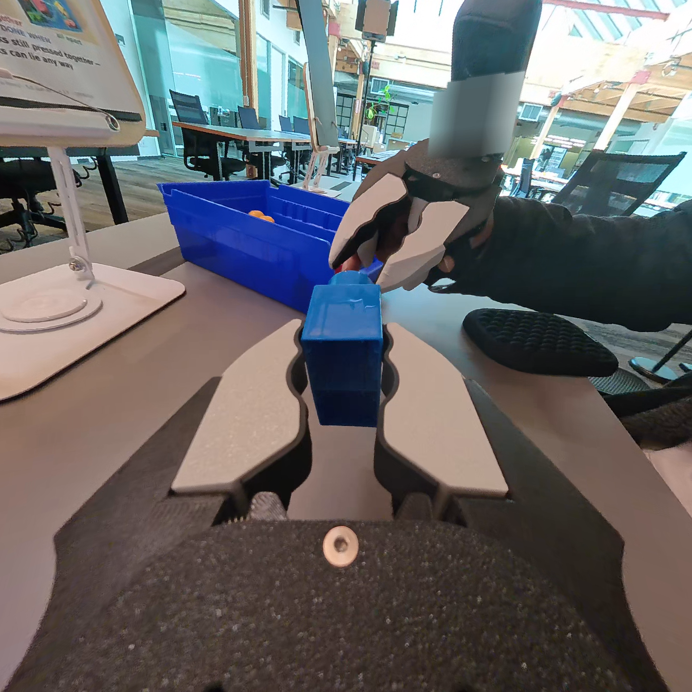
Query: how much farther is the grey table at (209, 337) compared to the blue two-stud mega block at (342, 355)
1) 133.6 cm
2) 69.9 cm
3) 19.1 cm
4) 36.5 cm
Result: 3)
Query: Is the camera more than 9 cm away from the spot at (18, 117)?
1) Yes
2) No
Result: 1)
Query: Depth estimate for the spot at (590, 194), please.
1) 641.8 cm
2) 188.0 cm
3) 101.8 cm
4) 347.4 cm
Result: 3)
Query: Please report the distance between the lens and the spot at (458, 346).
1) 36.4 cm
2) 22.5 cm
Result: 1)
